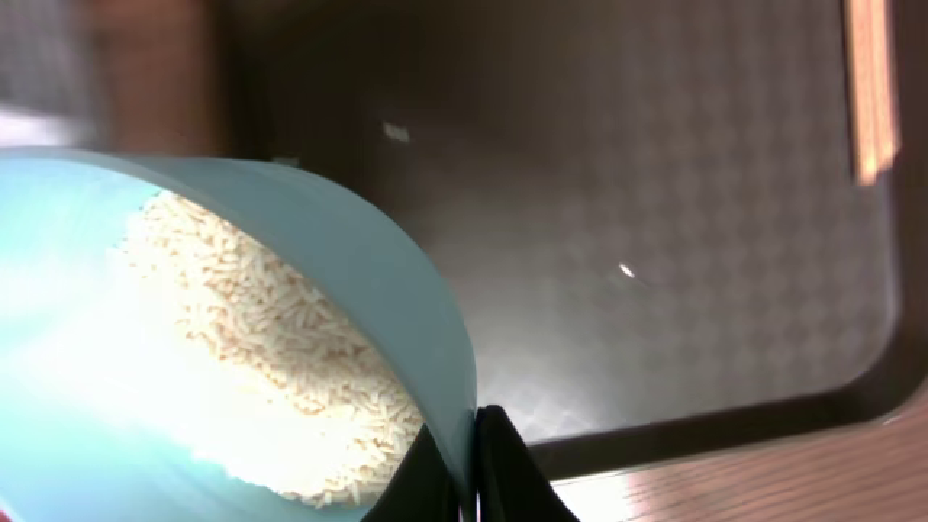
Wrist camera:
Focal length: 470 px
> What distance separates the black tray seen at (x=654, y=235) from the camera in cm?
22.3
